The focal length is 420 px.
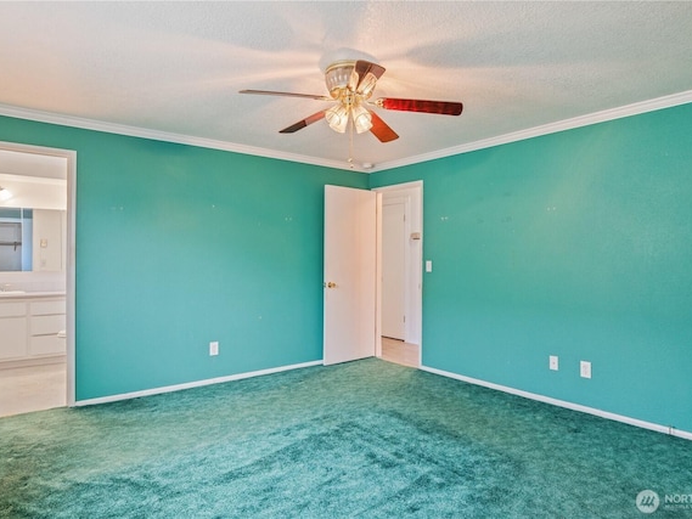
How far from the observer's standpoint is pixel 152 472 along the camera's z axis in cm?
238

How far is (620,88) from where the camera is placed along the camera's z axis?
263 centimetres

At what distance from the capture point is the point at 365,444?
2.70 metres

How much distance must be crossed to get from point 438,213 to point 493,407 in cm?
199

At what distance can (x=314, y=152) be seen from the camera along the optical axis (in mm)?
4466

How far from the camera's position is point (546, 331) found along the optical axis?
349 cm

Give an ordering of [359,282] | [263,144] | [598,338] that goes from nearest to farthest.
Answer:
[598,338], [263,144], [359,282]

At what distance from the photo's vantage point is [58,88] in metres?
2.80

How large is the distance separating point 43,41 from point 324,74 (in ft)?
4.73

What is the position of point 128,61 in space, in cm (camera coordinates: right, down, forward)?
(-121, -111, 238)

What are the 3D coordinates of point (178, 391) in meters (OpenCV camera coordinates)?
(-1.51, 1.20, 3.83)

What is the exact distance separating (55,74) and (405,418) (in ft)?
10.7

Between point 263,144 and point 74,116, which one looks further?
point 263,144

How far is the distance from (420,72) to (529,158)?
5.45ft

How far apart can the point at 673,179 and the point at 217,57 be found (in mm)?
3025

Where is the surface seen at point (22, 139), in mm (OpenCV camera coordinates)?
(-2462, -918, 3268)

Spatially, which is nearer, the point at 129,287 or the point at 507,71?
the point at 507,71

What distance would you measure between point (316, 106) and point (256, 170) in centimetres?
151

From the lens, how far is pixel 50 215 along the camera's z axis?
545cm

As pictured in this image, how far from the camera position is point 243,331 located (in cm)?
428

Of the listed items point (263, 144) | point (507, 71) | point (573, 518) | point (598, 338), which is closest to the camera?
point (573, 518)

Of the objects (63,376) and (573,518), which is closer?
(573,518)

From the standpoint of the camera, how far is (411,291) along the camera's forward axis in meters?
6.10
